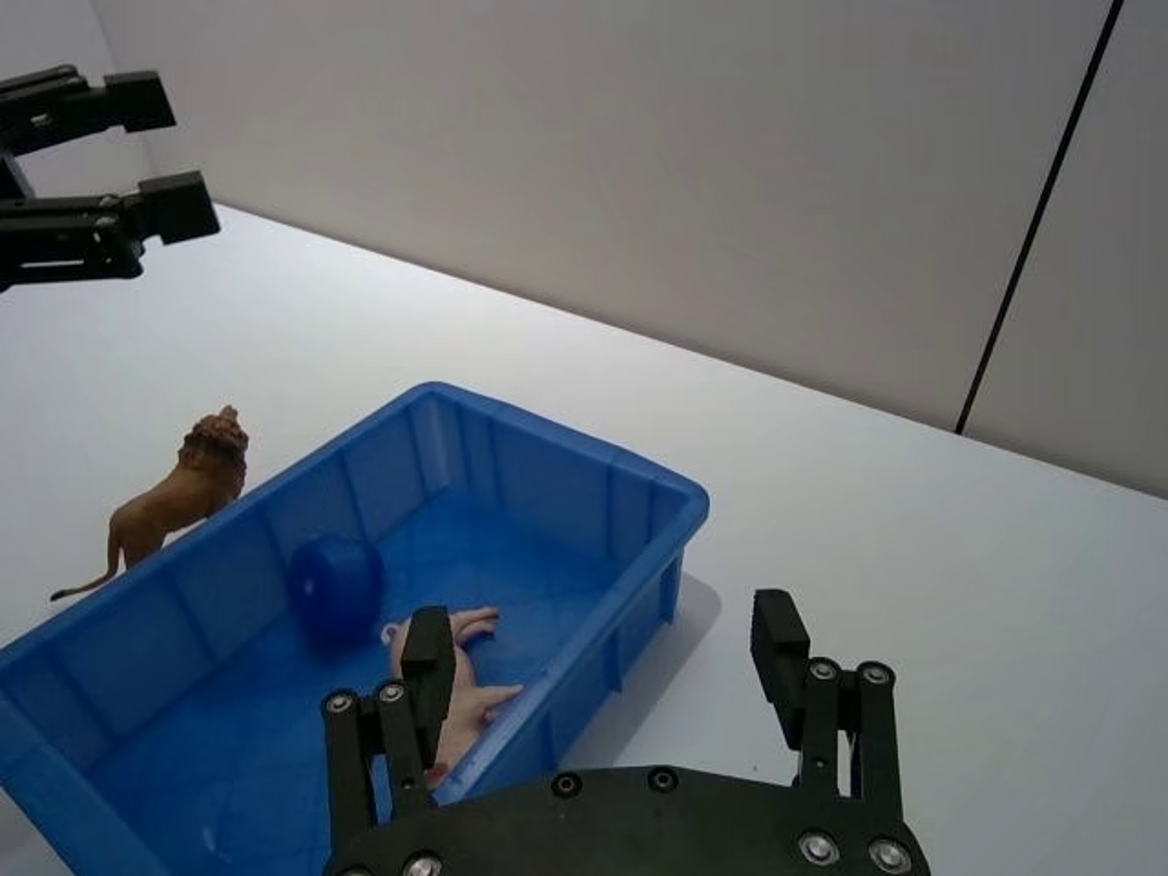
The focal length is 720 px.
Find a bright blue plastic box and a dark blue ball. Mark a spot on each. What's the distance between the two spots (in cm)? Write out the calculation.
Bright blue plastic box: at (165, 734), depth ≈ 30.7 cm
Dark blue ball: at (334, 570), depth ≈ 33.0 cm
Offset in the image plane ≈ 9.4 cm
Depth offset = 33.0 - 30.7 = 2.3 cm
Distance = √(offset in the image plane² + depth offset²) = √(9.4² + 2.3²) = 9.7 cm
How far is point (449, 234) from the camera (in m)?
0.661
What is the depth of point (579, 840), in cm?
10.3
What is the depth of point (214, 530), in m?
0.310
